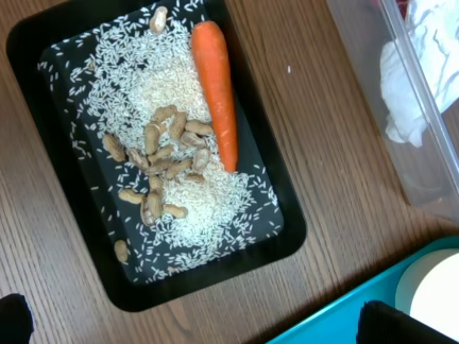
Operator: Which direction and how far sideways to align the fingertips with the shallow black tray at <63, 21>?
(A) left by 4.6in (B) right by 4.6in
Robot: A
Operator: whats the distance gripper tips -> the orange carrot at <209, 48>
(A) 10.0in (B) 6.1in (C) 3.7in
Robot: A
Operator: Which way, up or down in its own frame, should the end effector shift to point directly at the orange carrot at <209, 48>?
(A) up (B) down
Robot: A
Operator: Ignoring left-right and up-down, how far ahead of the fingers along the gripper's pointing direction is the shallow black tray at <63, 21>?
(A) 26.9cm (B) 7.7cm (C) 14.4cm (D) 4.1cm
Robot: A
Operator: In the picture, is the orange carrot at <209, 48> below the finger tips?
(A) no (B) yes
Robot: A
